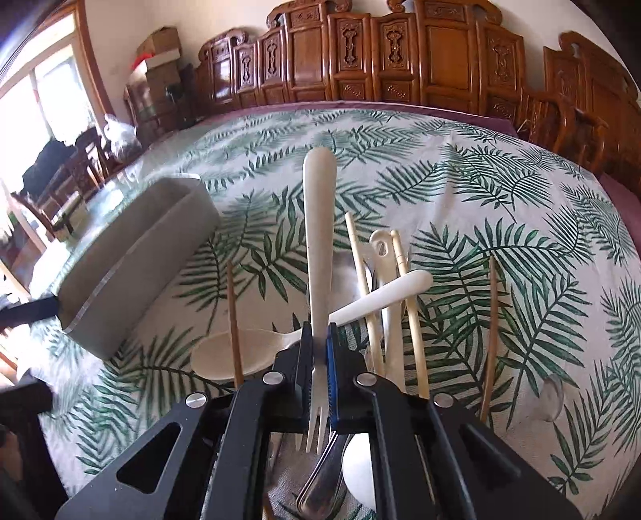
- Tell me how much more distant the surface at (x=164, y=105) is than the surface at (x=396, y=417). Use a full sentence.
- The difference in camera distance, the surface at (x=164, y=105) minus the surface at (x=396, y=417), is 46.6 inches.
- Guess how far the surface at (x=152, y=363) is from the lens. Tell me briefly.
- The depth of the surface at (x=152, y=363) is 6.0 inches.
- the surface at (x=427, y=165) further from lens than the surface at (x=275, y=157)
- No.
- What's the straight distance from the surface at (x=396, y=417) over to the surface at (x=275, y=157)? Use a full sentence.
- Measured in 3D, the distance from the surface at (x=396, y=417) to the surface at (x=275, y=157) is 14.1 inches.
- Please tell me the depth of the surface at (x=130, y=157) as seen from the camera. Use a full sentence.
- Relative to the camera, the surface at (x=130, y=157) sits at a depth of 49.5 inches.
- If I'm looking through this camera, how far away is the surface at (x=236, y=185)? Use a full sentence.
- The camera's distance to the surface at (x=236, y=185) comes out to 11.8 inches.
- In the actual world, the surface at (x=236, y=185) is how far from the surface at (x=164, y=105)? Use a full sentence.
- The 3D distance between the surface at (x=236, y=185) and the surface at (x=164, y=105) comes to 70.1 inches.
